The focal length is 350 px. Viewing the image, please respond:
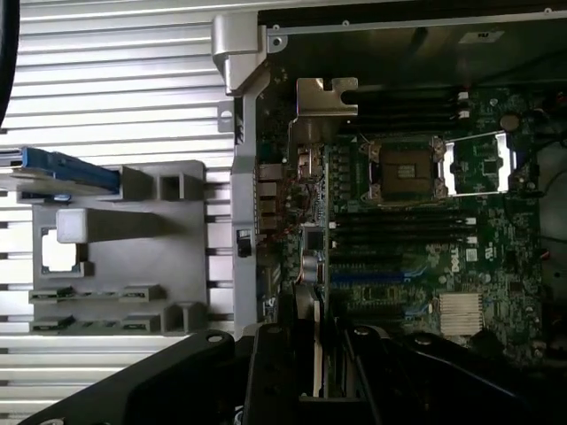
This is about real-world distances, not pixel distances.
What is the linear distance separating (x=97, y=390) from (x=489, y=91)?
0.442m

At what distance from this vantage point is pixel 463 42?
0.285 m

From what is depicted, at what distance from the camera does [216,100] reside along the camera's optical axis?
0.427 metres

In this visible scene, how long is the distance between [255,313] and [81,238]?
0.510 feet

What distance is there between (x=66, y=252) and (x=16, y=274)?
0.306ft

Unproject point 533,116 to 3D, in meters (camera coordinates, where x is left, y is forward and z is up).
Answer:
(-0.273, 0.375, 0.109)

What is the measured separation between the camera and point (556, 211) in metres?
0.381

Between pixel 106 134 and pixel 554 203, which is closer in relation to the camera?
pixel 554 203

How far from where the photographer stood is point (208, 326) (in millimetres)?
419

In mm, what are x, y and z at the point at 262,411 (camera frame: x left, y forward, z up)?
(4, 71, -40)

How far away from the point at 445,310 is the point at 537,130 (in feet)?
0.723

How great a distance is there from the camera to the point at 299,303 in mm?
146

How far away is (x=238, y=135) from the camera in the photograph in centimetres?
26.6

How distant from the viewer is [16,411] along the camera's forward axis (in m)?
0.439

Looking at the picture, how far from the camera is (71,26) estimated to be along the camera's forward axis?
17.38 inches

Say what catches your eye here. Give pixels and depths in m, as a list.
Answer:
- gpu (312,353): 0.136 m
- motherboard (416,222): 0.382 m

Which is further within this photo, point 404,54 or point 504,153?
point 504,153

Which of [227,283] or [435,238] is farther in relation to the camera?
[227,283]
